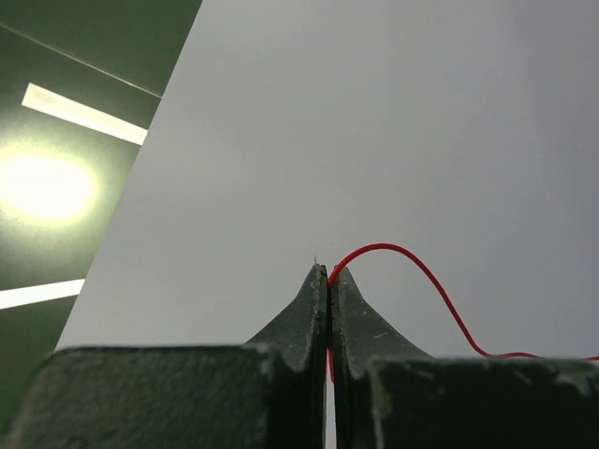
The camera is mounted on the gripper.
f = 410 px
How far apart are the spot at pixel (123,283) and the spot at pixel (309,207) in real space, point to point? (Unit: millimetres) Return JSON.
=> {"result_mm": 298}
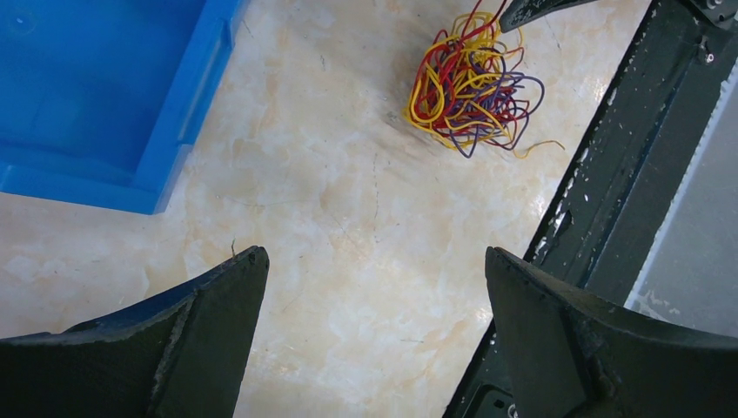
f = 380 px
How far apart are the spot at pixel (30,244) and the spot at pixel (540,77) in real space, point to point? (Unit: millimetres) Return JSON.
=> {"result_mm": 393}
